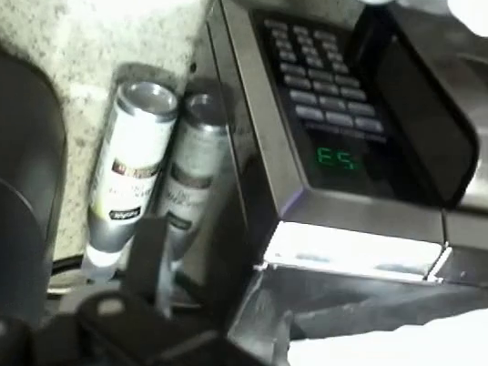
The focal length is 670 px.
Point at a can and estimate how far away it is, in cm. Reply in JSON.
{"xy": [144, 109], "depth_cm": 54.0}
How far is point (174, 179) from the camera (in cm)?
57.9
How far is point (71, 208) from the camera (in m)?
0.647
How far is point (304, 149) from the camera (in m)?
0.351
